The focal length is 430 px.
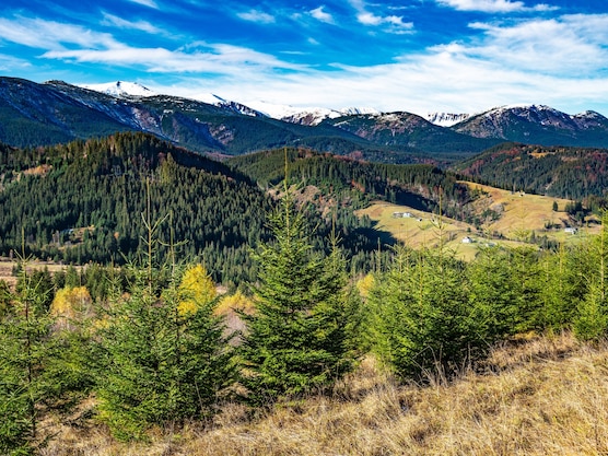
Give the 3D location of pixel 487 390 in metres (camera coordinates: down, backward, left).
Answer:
(3.38, -8.94, -3.79)

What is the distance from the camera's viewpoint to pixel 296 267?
49.3 ft

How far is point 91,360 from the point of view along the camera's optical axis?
795 inches

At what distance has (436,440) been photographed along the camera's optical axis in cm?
614

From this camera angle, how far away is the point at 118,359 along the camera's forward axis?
13.0 m

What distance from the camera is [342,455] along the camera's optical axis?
6051mm

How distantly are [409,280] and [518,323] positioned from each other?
498 inches

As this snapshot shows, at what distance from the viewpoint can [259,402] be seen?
45.2 ft

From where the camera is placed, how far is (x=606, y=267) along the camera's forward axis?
78.6ft

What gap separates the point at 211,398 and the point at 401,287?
357 inches

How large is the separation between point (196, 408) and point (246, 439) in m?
6.09

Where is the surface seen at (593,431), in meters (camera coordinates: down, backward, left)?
(2.42, -5.11, -3.43)

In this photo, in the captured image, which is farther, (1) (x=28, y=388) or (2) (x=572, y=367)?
(1) (x=28, y=388)

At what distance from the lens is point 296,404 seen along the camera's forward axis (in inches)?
491

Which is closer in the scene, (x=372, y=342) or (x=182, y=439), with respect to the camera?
(x=182, y=439)

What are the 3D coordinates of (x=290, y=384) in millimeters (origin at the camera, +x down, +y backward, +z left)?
(5030, -13957, 437)

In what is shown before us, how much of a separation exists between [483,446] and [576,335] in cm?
1860

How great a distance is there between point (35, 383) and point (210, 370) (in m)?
6.81

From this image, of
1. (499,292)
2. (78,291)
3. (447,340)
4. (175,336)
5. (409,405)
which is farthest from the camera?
(78,291)

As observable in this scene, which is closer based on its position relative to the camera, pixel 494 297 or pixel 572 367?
pixel 572 367

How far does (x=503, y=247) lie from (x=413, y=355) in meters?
18.8

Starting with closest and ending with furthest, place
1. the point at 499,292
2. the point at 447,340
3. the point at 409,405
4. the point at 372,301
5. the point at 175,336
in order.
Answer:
the point at 409,405, the point at 175,336, the point at 447,340, the point at 499,292, the point at 372,301

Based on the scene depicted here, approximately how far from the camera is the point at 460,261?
22833 millimetres
